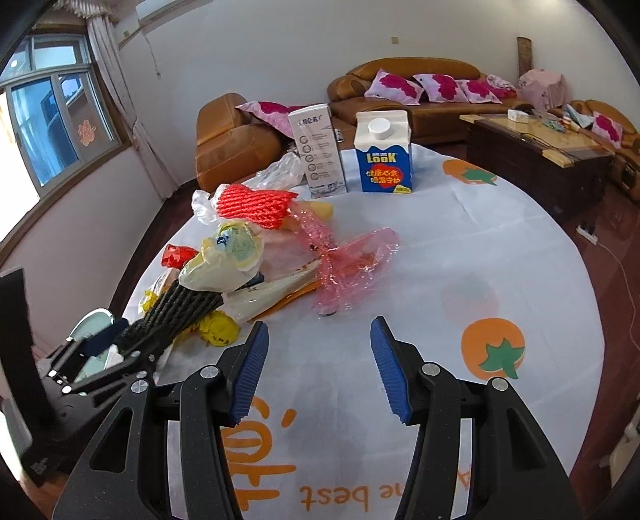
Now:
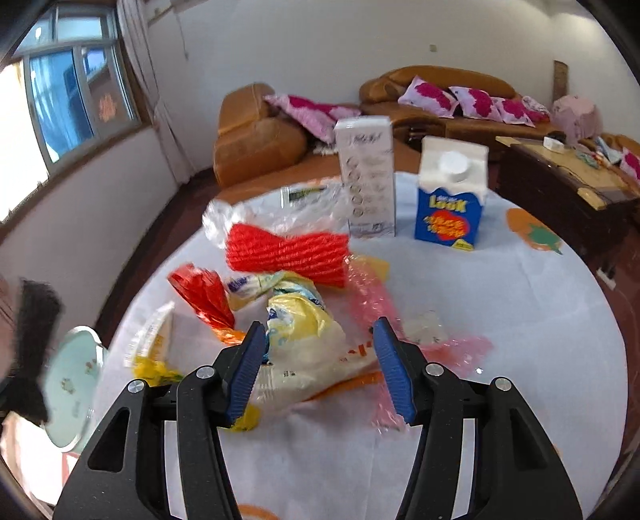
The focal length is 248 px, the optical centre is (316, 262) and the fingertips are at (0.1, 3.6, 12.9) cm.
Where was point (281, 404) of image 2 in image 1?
[249, 318]
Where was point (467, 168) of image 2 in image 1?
[390, 127]
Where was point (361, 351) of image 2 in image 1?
[304, 268]
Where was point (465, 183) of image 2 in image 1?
[391, 139]
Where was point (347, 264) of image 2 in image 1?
[292, 207]
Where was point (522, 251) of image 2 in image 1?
[456, 186]
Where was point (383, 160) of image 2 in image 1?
[326, 134]
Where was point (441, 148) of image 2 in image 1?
[371, 117]
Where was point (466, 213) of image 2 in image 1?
[397, 162]
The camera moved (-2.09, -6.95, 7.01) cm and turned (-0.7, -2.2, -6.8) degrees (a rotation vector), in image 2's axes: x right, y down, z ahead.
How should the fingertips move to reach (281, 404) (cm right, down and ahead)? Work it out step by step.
In image 1: (249, 318)
Lens distortion: too large to triangulate
Estimated depth ≈ 14.4 cm
Right of the camera ≈ -2.4 cm
Down from the camera ≈ 9.5 cm
From the fingertips = (right, down, depth) - fingertips = (-2.4, 9.5, 14.4) - (0.1, 3.6, 12.9) = (-2.5, 5.9, 1.5) cm
Between the fingers? no
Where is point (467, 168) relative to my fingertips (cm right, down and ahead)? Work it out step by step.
In image 1: (390, 127)
Lens distortion: too large to triangulate
Estimated depth ≈ 19.0 cm
Right of the camera ≈ 14.3 cm
Down from the camera ≈ -8.9 cm
From the fingertips = (right, down, depth) - fingertips = (14.3, -8.9, 19.0) - (0.1, 3.6, 12.9) = (14.2, -12.5, 6.1) cm
Between the fingers? no
